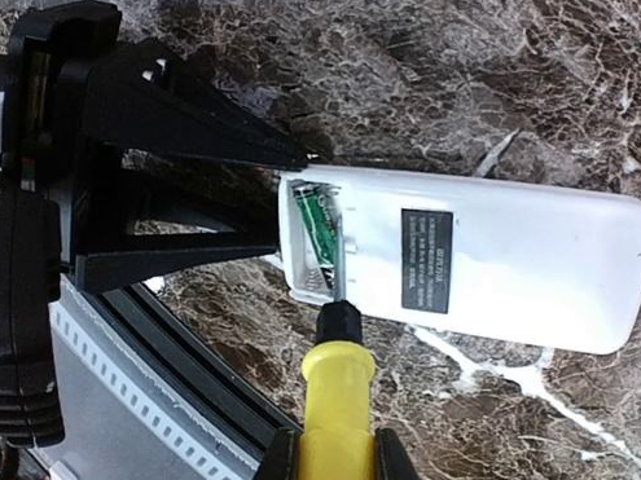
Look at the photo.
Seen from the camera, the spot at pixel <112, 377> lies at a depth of 293mm.
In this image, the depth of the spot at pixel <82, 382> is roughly 323mm.
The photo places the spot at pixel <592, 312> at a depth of 125mm.
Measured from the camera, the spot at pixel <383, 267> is 152mm away.
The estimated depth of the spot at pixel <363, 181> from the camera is 145mm.
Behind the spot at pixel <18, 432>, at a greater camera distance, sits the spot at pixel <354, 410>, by 29mm.
